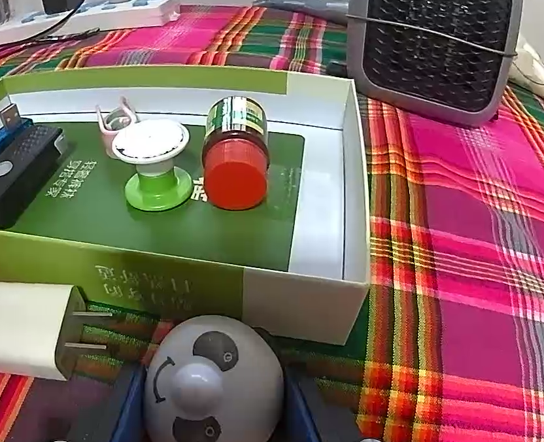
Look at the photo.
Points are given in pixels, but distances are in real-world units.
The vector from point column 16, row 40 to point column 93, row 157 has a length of 0.37 m.
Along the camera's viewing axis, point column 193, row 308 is 0.13 m out.
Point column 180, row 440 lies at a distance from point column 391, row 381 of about 0.07 m.
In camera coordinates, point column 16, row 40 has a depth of 0.41 m.
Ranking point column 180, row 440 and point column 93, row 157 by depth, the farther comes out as point column 93, row 157.
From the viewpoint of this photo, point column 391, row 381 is 0.13 m away.
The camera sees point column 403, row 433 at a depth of 0.11 m.
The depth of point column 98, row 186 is 0.19 m.
